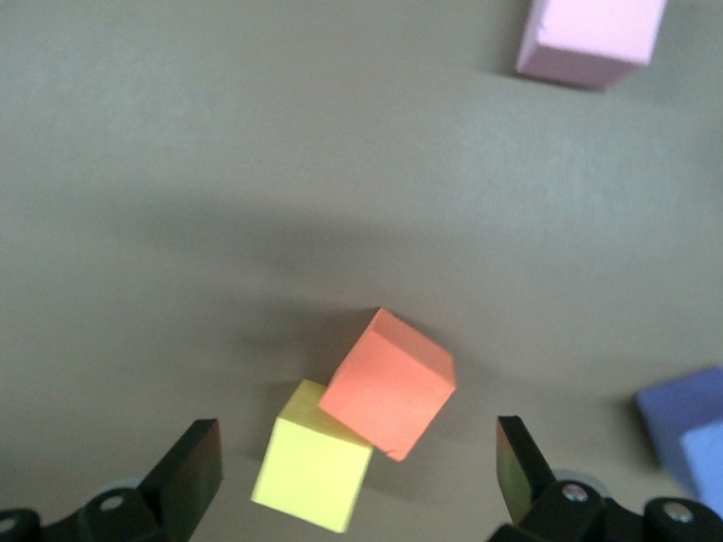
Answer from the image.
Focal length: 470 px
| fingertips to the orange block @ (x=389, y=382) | 11.4 centimetres |
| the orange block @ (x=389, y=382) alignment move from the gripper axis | right by 1.1 centimetres; down by 2.9 centimetres |
